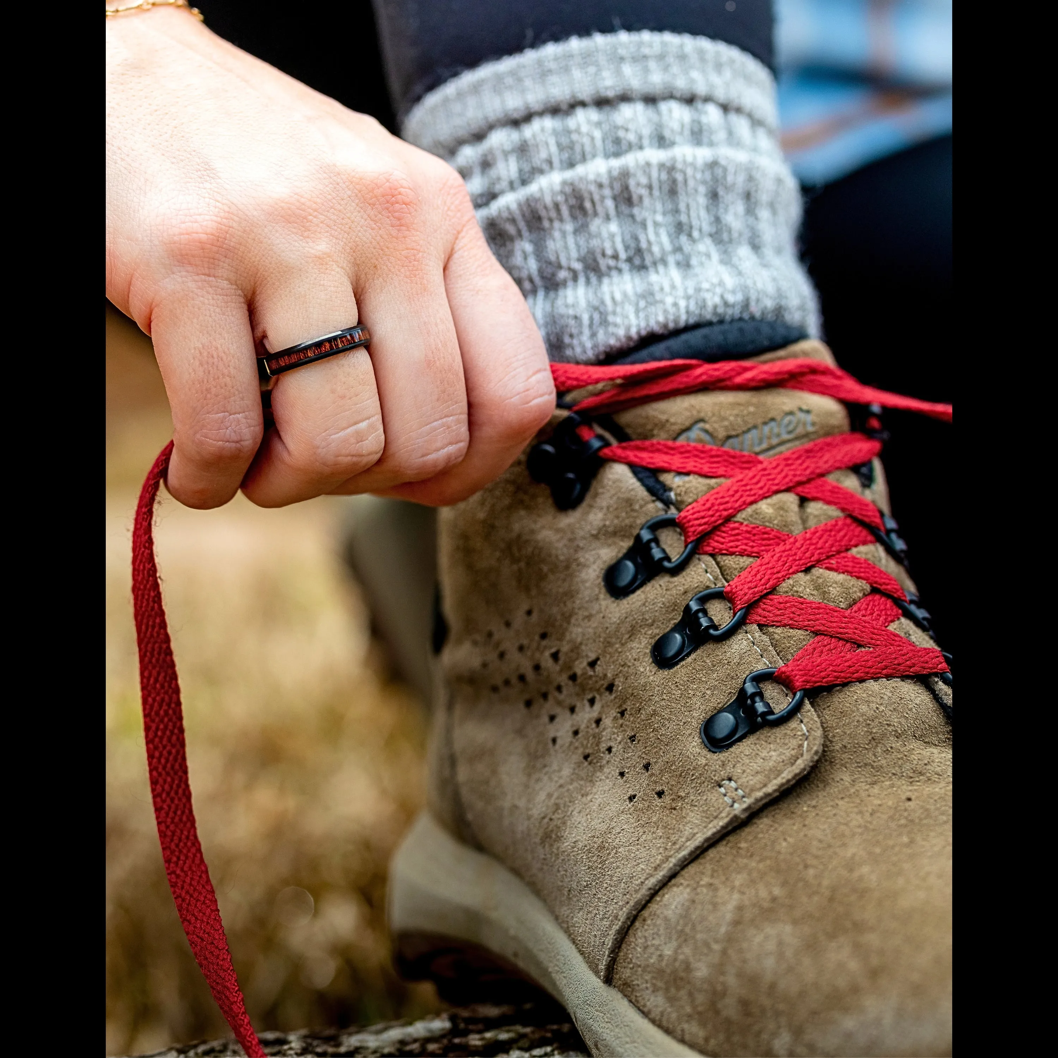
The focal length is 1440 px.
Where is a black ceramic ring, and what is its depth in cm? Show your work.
Location: (311, 351)
Endpoints: (257, 369), (368, 333)
Size in the image = sqrt((368 - 257)^2 + (369 - 333)^2) = 117 px
True size ≈ 2.2 cm
Depth = focal length * true size / size in the image = 1440 * 2.2 / 117 = 27.1 cm
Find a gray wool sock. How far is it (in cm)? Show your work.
Location: (627, 186)
Endpoints: (434, 91), (815, 297)
Size in the image = sqrt((815 - 434)^2 + (297 - 91)^2) = 433 px
True size ≈ 9.8 cm
Depth = focal length * true size / size in the image = 1440 * 9.8 / 433 = 32.6 cm
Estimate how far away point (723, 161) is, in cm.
32.4
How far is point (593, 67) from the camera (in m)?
0.320
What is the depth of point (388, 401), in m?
0.279
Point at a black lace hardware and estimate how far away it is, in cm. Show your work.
Location: (746, 714)
Endpoints: (703, 741), (803, 691)
Size in the image = sqrt((803 - 703)^2 + (741 - 691)^2) = 112 px
True size ≈ 2.2 cm
Depth = focal length * true size / size in the image = 1440 * 2.2 / 112 = 28.3 cm
